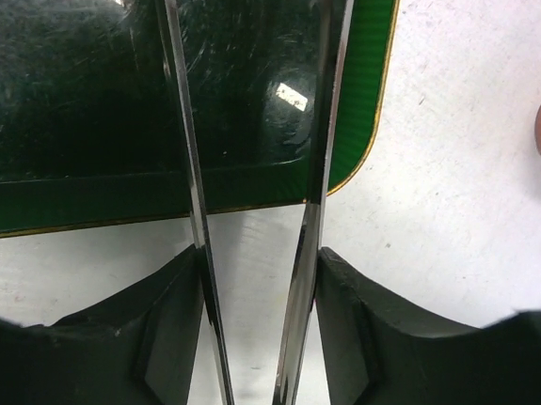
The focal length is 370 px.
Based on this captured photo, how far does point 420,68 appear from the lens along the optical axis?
0.177 metres

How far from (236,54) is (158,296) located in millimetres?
90

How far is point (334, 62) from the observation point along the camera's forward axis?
14.7 centimetres

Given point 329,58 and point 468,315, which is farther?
point 468,315

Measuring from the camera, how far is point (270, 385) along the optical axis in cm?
21.3

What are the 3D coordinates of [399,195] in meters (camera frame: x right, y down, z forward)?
(0.070, -0.004, 0.202)

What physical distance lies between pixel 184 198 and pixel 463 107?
6.22 inches

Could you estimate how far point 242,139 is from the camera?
14.7cm

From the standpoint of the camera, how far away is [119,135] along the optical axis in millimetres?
127

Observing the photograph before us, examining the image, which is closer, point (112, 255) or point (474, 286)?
point (112, 255)

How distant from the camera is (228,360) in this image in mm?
191

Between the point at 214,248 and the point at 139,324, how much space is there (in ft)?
0.307

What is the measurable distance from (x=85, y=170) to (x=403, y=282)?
0.189 metres

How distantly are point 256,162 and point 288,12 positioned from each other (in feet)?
0.188

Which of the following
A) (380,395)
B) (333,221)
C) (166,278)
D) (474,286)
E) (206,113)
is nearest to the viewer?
(380,395)

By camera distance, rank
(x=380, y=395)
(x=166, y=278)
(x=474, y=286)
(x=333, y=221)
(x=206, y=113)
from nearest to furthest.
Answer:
(x=380, y=395) < (x=166, y=278) < (x=206, y=113) < (x=333, y=221) < (x=474, y=286)

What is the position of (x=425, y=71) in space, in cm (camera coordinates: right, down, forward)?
(7.5, -6.3, 17.9)

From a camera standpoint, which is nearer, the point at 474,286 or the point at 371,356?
the point at 371,356

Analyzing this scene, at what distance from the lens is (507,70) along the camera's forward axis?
0.203m

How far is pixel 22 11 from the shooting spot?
0.105m

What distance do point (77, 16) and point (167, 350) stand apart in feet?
0.328

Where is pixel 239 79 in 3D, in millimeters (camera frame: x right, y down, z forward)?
(-12, -46, 138)

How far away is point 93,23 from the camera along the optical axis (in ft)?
0.370
